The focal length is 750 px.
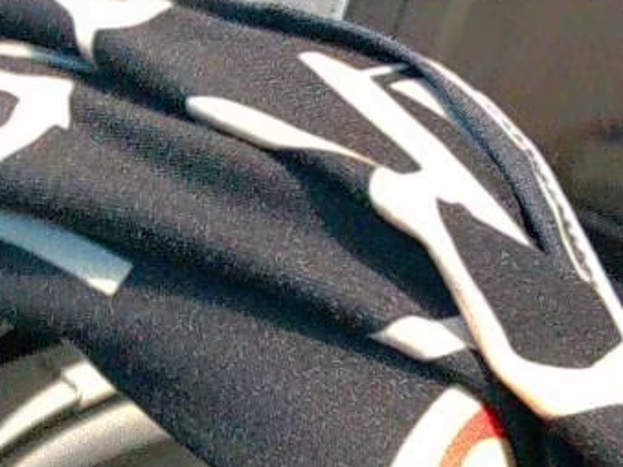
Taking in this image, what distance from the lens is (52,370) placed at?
363mm

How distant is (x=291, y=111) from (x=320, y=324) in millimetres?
24

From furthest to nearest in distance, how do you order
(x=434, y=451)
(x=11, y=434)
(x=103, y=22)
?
(x=11, y=434) > (x=103, y=22) > (x=434, y=451)

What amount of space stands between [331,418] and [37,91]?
0.158 feet

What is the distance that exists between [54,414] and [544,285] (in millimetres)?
328

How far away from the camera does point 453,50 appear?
382 millimetres

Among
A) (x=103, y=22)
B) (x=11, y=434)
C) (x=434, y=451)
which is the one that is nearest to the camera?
(x=434, y=451)

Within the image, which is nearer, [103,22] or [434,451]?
[434,451]

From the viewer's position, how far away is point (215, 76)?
0.270ft

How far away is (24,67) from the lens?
8.7cm

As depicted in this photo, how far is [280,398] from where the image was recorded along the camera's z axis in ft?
0.224

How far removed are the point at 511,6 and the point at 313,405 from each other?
0.333 m

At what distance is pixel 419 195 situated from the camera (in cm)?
7.5

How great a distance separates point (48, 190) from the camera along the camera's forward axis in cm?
7.4

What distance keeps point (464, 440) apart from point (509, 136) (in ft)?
0.128

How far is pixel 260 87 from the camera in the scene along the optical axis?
0.271 feet

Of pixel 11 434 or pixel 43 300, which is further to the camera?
pixel 11 434

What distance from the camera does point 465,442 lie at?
0.068 m

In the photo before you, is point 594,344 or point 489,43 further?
point 489,43

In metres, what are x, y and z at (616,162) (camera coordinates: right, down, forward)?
(0.139, -0.032, 0.324)

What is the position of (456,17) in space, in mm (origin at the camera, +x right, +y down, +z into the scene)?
(76, -113, 380)

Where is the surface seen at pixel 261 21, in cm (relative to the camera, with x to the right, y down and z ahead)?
(-0.6, -2.7, 9.6)
